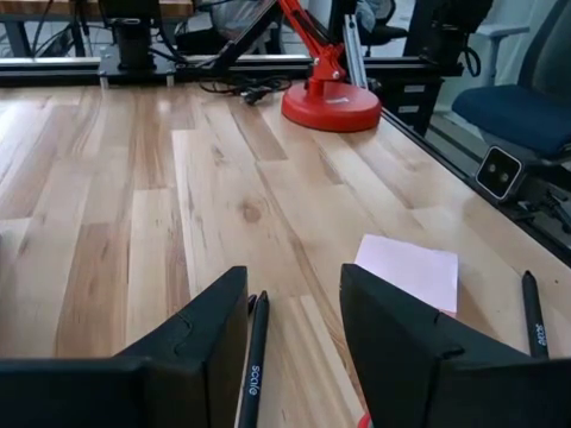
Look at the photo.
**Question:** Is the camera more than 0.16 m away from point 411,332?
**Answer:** No

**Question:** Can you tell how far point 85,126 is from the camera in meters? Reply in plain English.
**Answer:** Looks like 0.499 m.

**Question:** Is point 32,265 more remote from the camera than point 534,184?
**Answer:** No

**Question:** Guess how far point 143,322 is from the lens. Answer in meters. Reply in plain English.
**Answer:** That's 0.257 m.

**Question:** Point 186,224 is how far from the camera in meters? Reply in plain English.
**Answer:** About 0.350 m.

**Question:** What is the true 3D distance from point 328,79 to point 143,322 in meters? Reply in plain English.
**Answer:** approx 0.437 m

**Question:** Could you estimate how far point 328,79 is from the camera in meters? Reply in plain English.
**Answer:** The camera is 0.562 m from point 328,79.

